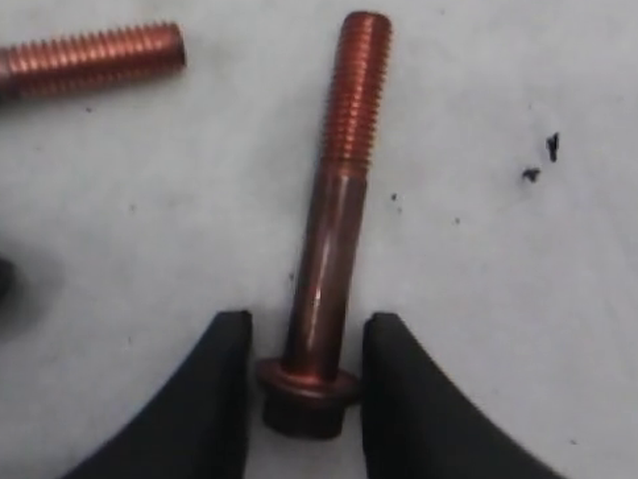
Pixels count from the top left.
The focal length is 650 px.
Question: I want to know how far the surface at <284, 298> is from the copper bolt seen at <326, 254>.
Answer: Measured point to point, the surface at <284, 298> and the copper bolt seen at <326, 254> are 0.6 inches apart.

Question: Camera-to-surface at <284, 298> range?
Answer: The distance between the lens and the surface at <284, 298> is 4.5 inches.

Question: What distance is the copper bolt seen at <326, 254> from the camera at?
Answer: From where the picture was taken, the copper bolt seen at <326, 254> is about 4.2 inches away.

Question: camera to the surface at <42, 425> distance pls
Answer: The scene depth at the surface at <42, 425> is 4.4 inches.

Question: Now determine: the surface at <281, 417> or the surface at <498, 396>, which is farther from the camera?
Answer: Measured from the camera, the farther of the surface at <281, 417> and the surface at <498, 396> is the surface at <498, 396>.

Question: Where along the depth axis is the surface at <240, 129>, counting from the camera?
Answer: Measured from the camera, the surface at <240, 129> is 4.2 inches away.

